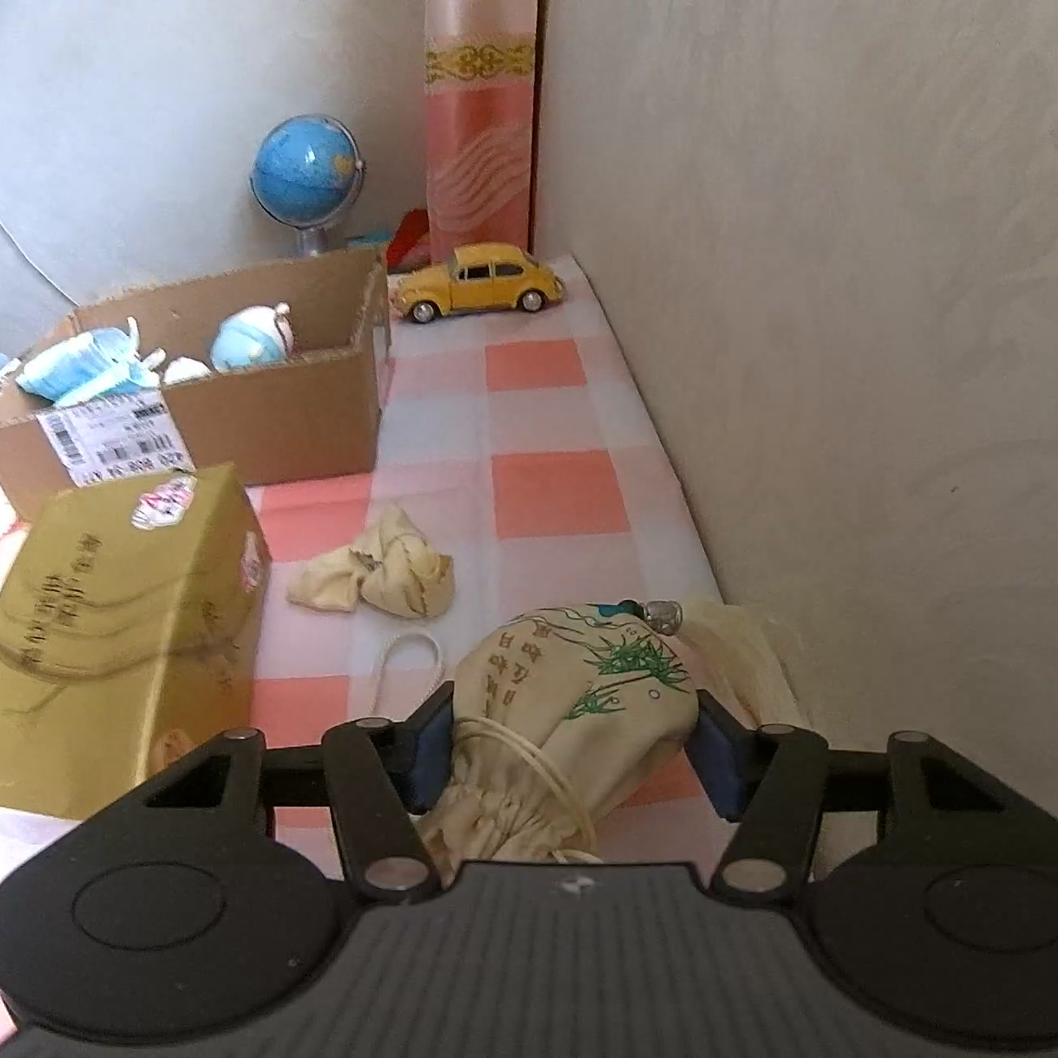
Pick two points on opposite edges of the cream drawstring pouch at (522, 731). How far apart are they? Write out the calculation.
Physical span ≈ 4.6 cm
Edge pixels: (454, 677), (616, 806)
Span in the image = √((616 − 454)² + (806 − 677)²) = 207 px
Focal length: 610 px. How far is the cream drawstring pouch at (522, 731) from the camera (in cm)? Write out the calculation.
Distance = focal length × physical span / span in the image = 610 × 4.6 / 207 = 13.6 cm
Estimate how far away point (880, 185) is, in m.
0.114
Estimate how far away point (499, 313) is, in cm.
38.9
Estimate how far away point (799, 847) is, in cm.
6.6
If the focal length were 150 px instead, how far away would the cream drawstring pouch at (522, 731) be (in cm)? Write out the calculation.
Distance = focal length × physical span / span in the image = 150 × 4.6 / 207 = 3.3 cm
